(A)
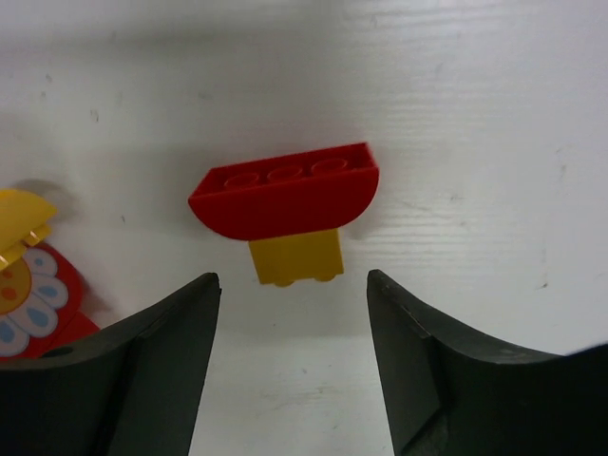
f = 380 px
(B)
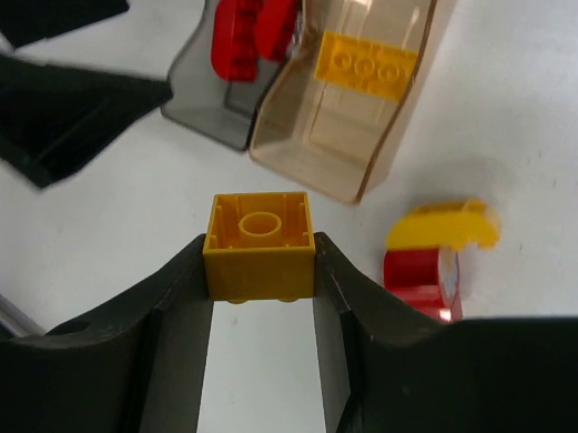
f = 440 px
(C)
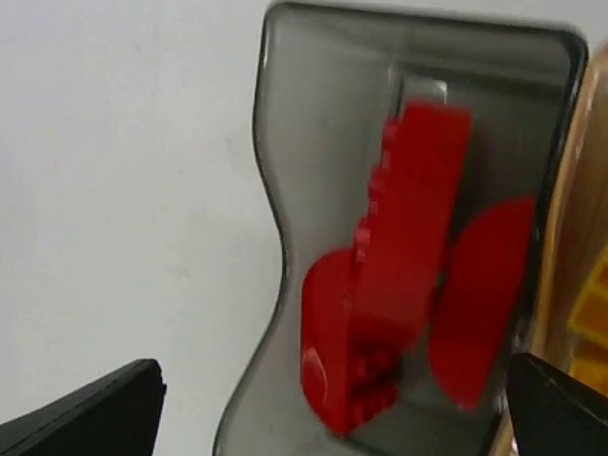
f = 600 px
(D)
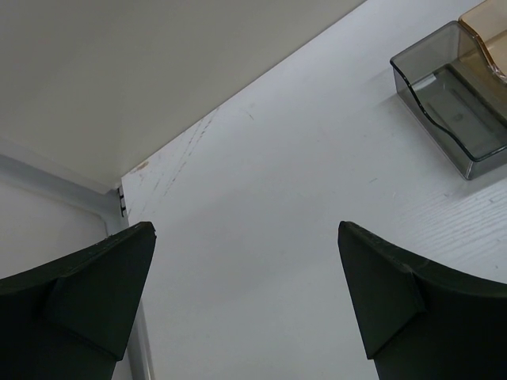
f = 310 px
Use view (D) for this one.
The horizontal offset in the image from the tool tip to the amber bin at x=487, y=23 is 10.9 inches to the right.
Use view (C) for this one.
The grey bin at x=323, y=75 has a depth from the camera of 6.7 inches.
